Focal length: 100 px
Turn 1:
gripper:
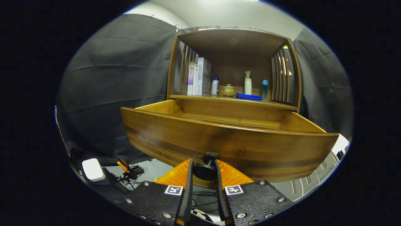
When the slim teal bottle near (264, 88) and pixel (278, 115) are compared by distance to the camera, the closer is pixel (278, 115).
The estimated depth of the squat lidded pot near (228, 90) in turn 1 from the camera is 54.4 centimetres.
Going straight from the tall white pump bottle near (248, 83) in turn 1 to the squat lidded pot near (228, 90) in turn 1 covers 13.7 centimetres.
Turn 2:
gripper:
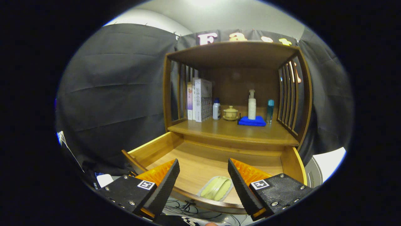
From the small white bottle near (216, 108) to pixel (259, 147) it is 31.2 centimetres.
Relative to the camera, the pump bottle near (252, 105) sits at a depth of 50.8 centimetres.
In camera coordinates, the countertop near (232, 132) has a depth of 37.8 centimetres.
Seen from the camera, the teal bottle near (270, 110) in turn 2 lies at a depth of 45.8 centimetres.
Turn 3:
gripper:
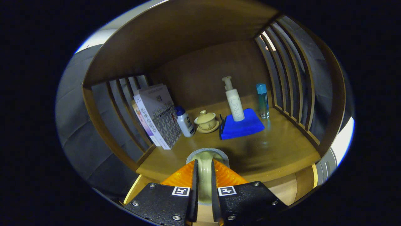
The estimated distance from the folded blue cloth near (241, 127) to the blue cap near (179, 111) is 21.5 centimetres.
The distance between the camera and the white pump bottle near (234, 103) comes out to 34.1 centimetres.
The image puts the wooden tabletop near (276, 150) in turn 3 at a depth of 18.9 centimetres.
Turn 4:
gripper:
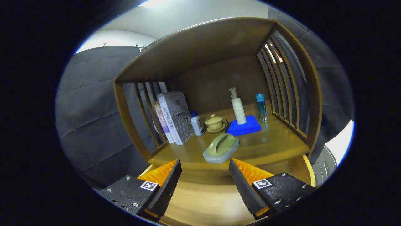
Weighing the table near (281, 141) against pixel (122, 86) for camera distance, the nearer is the table near (281, 141).
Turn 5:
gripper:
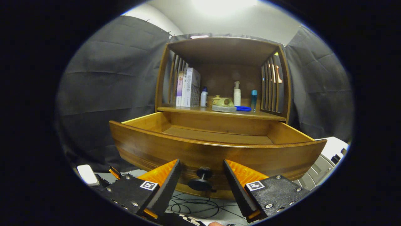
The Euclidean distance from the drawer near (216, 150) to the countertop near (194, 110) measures 26.4 centimetres.
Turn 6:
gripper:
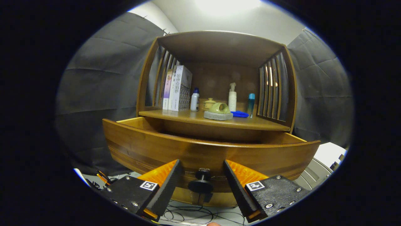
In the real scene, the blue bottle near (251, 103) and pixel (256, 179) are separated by 49.3 centimetres, point to point.
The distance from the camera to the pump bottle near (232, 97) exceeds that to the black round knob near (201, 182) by 41.8 centimetres.
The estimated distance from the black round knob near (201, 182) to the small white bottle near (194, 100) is 43.7 centimetres.
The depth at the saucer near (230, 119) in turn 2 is 52.9 centimetres.
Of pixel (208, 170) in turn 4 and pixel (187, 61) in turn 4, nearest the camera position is pixel (208, 170) in turn 4.
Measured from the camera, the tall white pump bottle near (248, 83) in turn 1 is 53.9 centimetres away.
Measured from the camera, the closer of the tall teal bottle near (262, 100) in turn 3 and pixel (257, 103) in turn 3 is the tall teal bottle near (262, 100) in turn 3.
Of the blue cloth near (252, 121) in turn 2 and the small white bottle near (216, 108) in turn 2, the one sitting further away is the small white bottle.
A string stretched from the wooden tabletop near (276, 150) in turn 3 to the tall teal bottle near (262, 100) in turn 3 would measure 19.6 centimetres.
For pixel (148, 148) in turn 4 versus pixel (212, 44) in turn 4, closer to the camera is pixel (212, 44) in turn 4.
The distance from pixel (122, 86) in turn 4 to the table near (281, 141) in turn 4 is 58.0 centimetres.
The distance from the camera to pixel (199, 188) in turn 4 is 24.9 centimetres.
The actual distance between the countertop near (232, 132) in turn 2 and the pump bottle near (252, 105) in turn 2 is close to 24.4 centimetres.
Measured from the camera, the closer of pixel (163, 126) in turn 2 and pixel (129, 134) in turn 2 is pixel (129, 134) in turn 2.
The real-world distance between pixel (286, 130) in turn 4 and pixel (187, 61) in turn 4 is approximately 47.9 centimetres.
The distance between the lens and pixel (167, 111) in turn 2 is 42.1 centimetres.
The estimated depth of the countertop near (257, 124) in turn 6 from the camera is 29.1 centimetres.
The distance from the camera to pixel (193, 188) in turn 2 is 22.0 centimetres.
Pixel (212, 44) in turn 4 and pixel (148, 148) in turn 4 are 99.5 centimetres apart.
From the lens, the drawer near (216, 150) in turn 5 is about 12.9 centimetres away.
